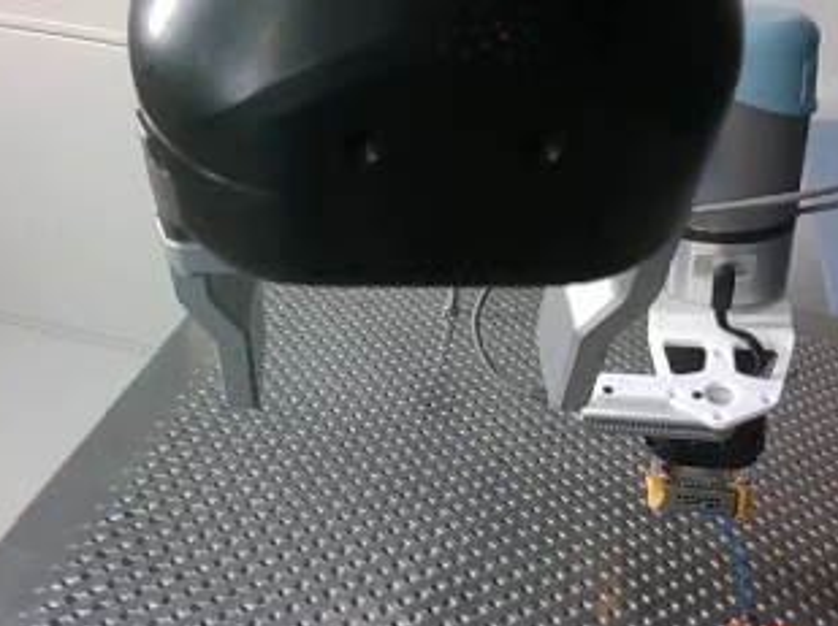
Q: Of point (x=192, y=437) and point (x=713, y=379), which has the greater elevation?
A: Point (x=713, y=379)
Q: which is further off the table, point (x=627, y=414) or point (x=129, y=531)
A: Point (x=627, y=414)
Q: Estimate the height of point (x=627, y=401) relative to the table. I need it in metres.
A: Around 0.193 m
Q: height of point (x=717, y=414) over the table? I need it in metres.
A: Around 0.201 m
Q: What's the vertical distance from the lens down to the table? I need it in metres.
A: Around 0.464 m
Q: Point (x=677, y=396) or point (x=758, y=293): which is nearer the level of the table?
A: Point (x=677, y=396)
